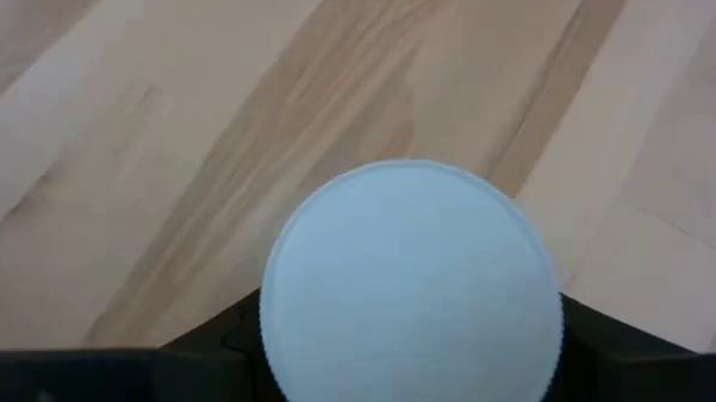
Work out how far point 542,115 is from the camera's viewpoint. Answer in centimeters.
14.0 centimeters

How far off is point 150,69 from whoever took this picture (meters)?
0.159 meters

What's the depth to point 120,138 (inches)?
5.9 inches

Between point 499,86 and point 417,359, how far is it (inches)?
4.7 inches

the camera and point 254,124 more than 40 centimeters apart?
No

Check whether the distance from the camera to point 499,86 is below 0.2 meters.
Yes

